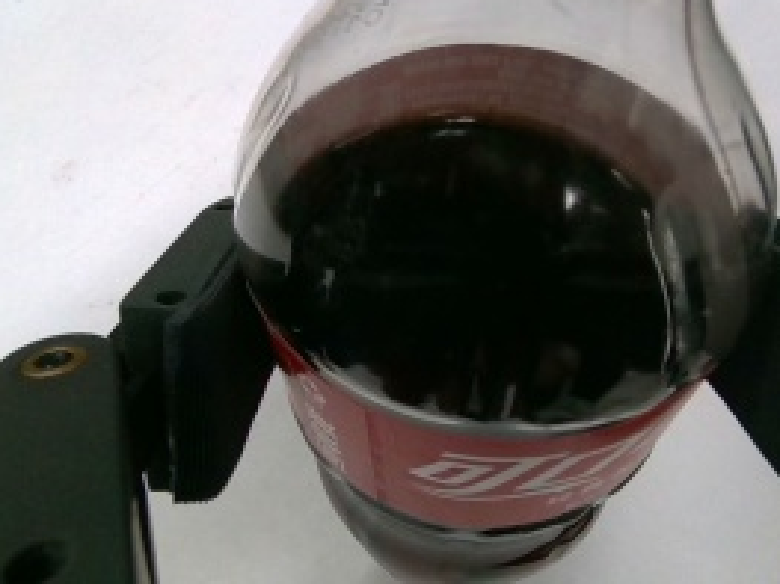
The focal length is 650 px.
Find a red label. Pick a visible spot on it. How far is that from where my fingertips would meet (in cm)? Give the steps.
Where the fingertips would meet: pixel (488, 271), depth ≈ 11.4 cm
Red label: pixel (470, 481), depth ≈ 7.9 cm
Forward = object depth − fingertip depth = 7.9 − 11.4 = -3.5 cm
Right of the fingertips ≈ -0.5 cm
Down from the fingertips ≈ 2.4 cm
Distance = √(forward² + right² + down²) = √((-3.5)² + (-0.5)² + 2.4²) = 4.3 cm
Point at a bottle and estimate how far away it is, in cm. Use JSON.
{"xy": [505, 173], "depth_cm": 6.5}
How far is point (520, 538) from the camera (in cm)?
9.5
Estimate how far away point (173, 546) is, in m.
0.175
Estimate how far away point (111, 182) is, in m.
0.247
